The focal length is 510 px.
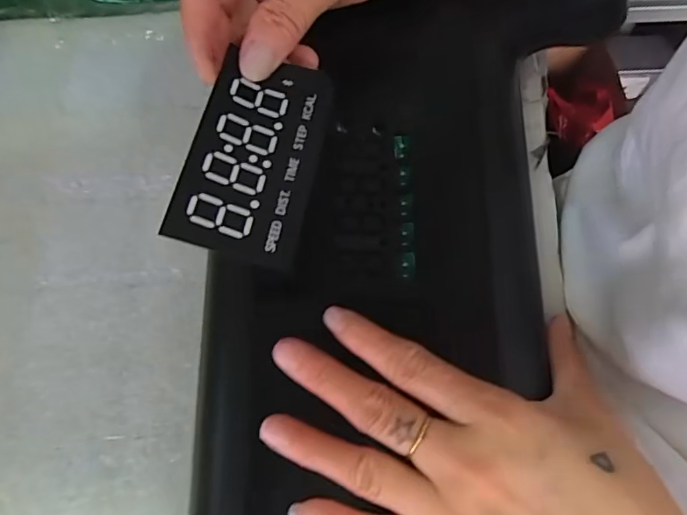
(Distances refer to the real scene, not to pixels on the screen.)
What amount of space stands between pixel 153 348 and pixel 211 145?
0.412ft

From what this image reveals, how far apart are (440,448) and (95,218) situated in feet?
0.734

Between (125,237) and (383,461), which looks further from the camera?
(125,237)

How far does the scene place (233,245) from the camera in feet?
0.636

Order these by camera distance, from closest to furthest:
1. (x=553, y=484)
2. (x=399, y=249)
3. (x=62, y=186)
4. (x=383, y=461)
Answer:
(x=553, y=484), (x=383, y=461), (x=399, y=249), (x=62, y=186)

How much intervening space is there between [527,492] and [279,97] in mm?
181

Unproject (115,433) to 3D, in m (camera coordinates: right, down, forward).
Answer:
(-0.115, 0.089, 0.265)

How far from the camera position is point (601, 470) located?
0.181m

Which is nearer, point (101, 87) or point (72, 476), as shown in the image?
point (72, 476)

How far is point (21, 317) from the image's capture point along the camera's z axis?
284mm

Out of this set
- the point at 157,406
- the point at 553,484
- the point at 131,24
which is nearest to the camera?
the point at 553,484

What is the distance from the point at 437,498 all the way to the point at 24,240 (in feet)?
0.839

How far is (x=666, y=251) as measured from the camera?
19.7 centimetres

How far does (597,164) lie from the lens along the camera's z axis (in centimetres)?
30.4

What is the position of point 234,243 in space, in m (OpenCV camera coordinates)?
(-0.041, -0.005, 0.194)

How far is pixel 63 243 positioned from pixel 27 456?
11.1cm

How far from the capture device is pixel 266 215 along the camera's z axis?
0.202 m

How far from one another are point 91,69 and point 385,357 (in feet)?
0.830

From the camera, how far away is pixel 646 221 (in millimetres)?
238

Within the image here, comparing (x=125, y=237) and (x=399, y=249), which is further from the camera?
(x=125, y=237)

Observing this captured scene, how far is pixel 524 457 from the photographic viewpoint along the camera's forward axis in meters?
0.180

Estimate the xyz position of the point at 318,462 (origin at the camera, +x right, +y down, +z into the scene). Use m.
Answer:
(-0.010, 0.080, 0.203)

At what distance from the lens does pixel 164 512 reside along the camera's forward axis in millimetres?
252
